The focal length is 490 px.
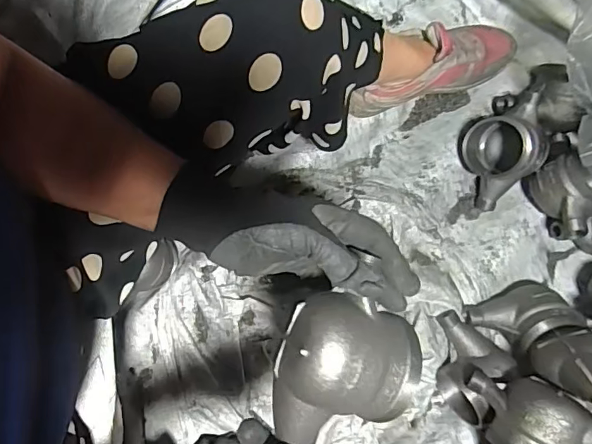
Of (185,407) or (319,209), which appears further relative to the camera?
(185,407)

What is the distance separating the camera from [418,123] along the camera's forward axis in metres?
0.802

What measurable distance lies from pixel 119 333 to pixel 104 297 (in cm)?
21.0

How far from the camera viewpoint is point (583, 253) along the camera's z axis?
79.4 centimetres

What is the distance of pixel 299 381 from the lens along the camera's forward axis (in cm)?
33.4

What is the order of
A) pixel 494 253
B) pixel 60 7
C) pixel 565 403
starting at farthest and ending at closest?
1. pixel 494 253
2. pixel 565 403
3. pixel 60 7

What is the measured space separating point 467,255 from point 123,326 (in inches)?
18.93

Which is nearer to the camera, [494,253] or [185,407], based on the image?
[185,407]

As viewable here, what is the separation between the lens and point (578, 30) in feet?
1.961

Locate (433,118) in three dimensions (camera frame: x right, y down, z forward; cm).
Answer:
(20.2, -15.9, 80.4)

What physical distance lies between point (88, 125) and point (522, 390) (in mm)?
536

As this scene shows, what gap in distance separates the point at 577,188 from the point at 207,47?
56.2 cm

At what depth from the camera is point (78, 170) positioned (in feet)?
1.002

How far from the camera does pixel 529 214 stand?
0.765 metres

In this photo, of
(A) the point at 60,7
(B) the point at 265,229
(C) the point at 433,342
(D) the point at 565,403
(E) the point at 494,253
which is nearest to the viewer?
(B) the point at 265,229

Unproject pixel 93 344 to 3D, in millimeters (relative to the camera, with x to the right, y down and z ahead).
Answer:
(-202, 123, 468)

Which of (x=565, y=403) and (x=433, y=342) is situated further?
(x=433, y=342)

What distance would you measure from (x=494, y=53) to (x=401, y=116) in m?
0.142

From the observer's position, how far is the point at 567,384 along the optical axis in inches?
24.02

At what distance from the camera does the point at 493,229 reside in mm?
760

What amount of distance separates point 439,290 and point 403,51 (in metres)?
0.307

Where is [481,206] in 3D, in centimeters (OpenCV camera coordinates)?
(25.7, -2.3, 77.0)

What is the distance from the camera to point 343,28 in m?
0.414
